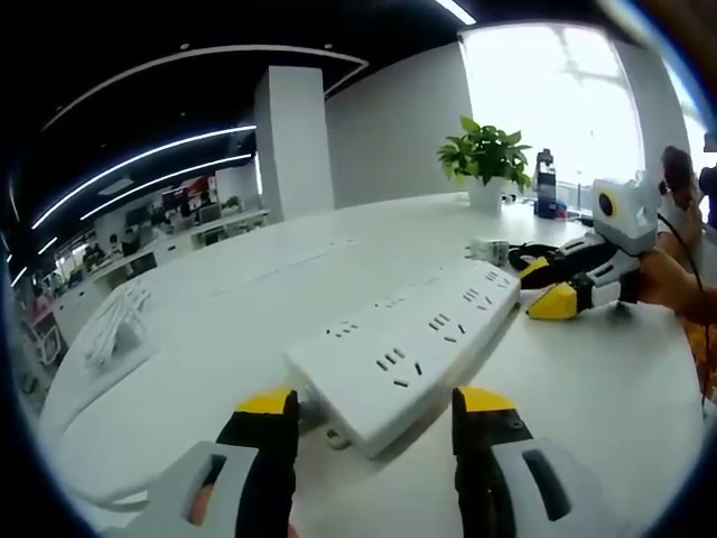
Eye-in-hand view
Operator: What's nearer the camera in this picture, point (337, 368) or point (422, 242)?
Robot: point (337, 368)
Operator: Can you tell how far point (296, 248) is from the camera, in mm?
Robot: 472
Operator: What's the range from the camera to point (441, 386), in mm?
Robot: 117
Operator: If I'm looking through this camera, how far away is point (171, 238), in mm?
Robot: 1579
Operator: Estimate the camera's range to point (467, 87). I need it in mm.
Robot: 1630
